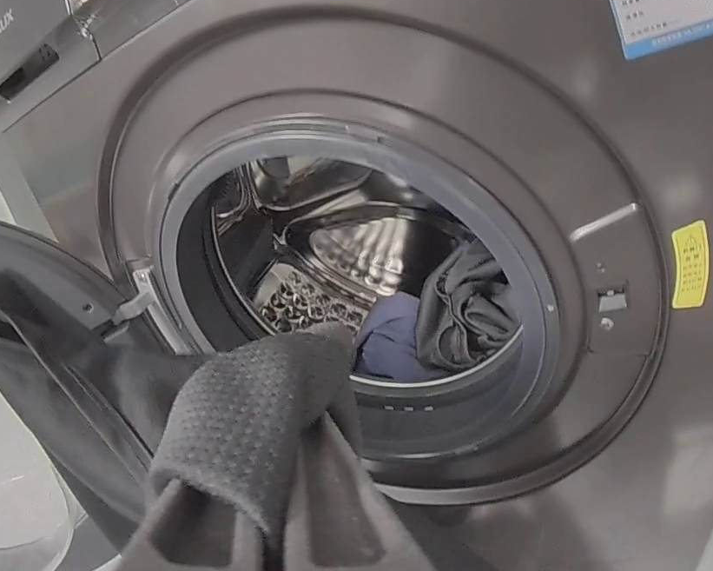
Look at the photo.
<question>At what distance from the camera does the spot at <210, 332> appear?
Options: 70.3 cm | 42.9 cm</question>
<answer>42.9 cm</answer>
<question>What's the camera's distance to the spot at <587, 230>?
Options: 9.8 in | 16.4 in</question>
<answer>9.8 in</answer>
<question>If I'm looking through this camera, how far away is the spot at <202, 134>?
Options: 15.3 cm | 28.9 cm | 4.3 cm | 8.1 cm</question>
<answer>28.9 cm</answer>
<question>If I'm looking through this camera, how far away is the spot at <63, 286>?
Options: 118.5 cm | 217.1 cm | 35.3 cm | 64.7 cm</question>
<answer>35.3 cm</answer>
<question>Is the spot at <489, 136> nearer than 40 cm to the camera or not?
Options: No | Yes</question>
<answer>Yes</answer>
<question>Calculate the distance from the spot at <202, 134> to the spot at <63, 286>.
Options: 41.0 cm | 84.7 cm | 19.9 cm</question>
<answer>19.9 cm</answer>
